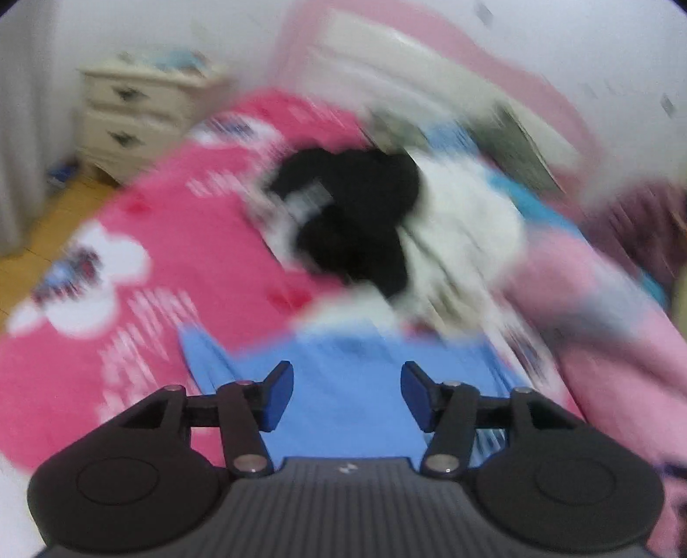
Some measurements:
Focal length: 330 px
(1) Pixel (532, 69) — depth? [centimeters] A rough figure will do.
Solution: About 95 cm
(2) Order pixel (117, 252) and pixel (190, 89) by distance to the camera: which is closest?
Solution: Pixel (117, 252)
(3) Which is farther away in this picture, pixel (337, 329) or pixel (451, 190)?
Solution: Pixel (451, 190)
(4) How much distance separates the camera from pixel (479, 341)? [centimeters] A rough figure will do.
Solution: About 50 cm
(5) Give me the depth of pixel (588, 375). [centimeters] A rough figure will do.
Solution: About 49 cm
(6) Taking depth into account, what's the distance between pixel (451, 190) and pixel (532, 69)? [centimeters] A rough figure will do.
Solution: About 101 cm
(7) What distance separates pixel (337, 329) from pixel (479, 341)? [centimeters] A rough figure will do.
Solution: About 25 cm
